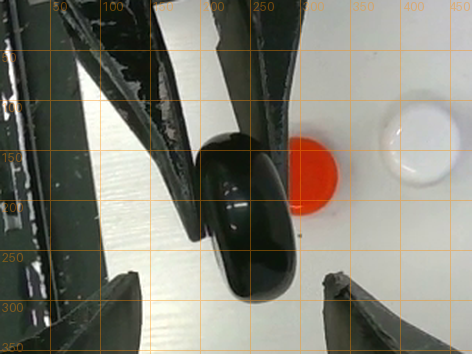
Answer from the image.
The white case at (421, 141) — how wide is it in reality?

roughly 1.9in

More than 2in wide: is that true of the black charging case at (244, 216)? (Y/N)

N

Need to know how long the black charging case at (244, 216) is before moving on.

1.9in or so.

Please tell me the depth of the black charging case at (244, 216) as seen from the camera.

That's 5.9in.

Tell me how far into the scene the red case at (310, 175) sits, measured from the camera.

About 13.9in from the camera.

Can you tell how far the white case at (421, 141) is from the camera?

Depth: 13.8in.

